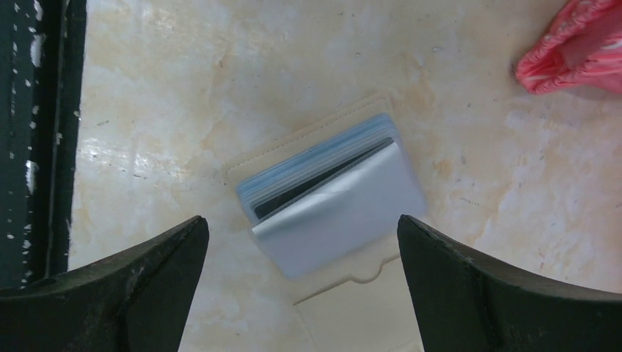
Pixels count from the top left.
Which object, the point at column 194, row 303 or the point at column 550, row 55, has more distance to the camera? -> The farther one is the point at column 194, row 303.
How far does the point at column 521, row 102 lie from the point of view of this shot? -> Approximately 0.197 metres.
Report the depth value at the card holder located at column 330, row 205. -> Depth: 0.174 metres.
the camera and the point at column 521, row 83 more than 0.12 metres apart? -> yes
